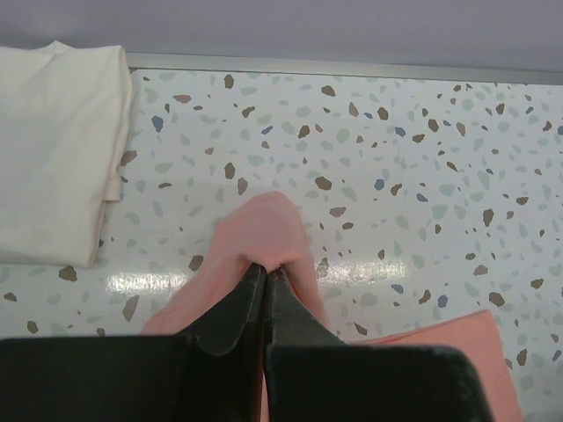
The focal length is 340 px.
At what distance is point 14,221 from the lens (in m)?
0.33

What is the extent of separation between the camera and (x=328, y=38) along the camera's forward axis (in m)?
0.43

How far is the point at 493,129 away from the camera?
0.47m

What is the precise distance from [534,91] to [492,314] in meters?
0.33

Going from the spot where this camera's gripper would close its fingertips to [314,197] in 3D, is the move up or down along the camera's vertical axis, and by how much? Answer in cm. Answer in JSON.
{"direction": "up", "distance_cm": 4.4}

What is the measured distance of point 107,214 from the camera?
0.37m

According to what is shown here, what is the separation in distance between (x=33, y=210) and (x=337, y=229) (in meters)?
0.32

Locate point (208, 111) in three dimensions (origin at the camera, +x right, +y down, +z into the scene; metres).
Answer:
(-0.095, -0.125, 0.417)

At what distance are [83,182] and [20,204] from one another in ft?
0.20

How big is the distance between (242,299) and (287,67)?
41.1 centimetres

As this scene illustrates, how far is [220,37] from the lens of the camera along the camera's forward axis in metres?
0.41

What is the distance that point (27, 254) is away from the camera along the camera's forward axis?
32.8 cm

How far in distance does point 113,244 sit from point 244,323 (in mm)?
334

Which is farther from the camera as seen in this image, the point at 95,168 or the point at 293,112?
the point at 293,112

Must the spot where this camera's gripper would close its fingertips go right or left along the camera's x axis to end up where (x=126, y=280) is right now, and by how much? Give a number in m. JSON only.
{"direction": "left", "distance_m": 0.162}

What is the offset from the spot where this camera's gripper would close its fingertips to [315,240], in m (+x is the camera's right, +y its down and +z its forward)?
(0.041, 0.006, 0.250)

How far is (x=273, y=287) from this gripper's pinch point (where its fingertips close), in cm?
3.9

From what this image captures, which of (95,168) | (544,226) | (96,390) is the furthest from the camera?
(544,226)

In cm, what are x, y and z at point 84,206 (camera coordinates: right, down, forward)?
(-20.6, -0.8, 34.5)

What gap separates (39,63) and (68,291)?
259 millimetres

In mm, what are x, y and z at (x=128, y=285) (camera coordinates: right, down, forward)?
(-167, 75, 359)

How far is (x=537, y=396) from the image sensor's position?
1.282 feet

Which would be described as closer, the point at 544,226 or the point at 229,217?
the point at 229,217

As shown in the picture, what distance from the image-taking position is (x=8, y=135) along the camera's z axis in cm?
35.6

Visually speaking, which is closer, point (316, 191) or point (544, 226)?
point (316, 191)

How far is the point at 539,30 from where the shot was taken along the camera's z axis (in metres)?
0.44

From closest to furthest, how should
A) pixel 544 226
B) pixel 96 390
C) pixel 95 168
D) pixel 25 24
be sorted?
1. pixel 96 390
2. pixel 95 168
3. pixel 25 24
4. pixel 544 226
